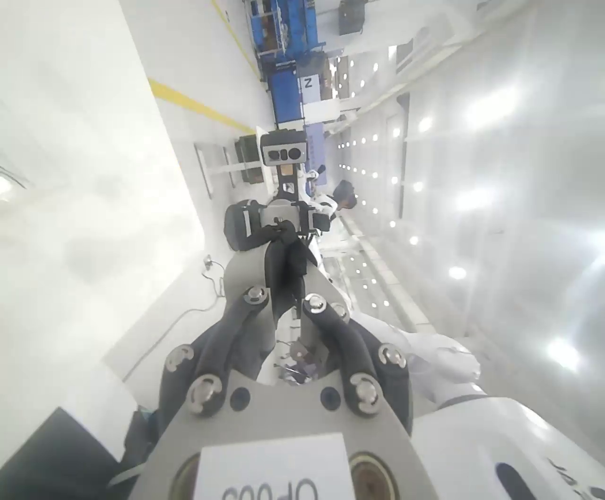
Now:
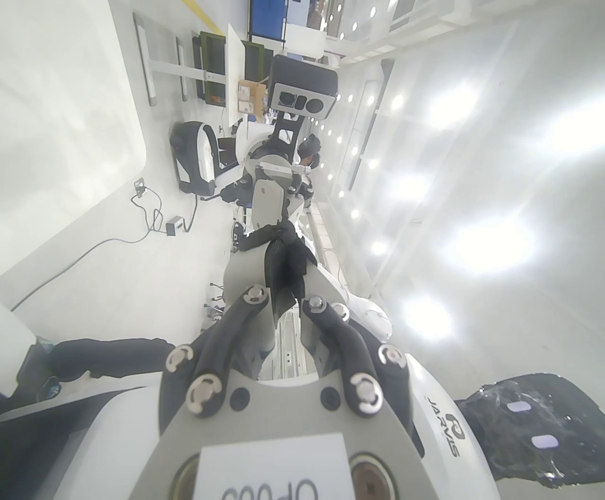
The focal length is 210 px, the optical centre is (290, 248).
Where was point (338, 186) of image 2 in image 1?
[386, 218]
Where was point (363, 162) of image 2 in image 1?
[406, 187]
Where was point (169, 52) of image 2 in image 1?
[219, 159]
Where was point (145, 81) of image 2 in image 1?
[206, 183]
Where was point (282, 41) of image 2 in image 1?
[303, 119]
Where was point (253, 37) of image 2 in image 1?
[279, 124]
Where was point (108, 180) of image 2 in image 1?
[178, 262]
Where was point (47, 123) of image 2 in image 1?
[140, 234]
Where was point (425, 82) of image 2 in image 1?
[448, 98]
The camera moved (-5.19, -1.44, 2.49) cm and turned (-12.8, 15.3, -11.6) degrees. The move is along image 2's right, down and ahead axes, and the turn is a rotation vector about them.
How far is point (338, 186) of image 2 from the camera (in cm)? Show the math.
Match in image 1: (386, 218)
Lens distortion: small
Without the rotation = (386, 218) rotated by (12.8, -15.3, 11.6) degrees = (336, 187)
Shift in x = 336 - 338 = -2 px, too small to triangulate
Depth by eye ≈ 710.5 cm
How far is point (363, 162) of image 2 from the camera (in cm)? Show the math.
Match in image 1: (406, 187)
Lens distortion: small
Without the rotation = (406, 187) rotated by (12.8, -15.3, 11.6) degrees = (361, 161)
Shift in x = 361 - 363 = -2 px, too small to triangulate
Depth by eye ≈ 601.7 cm
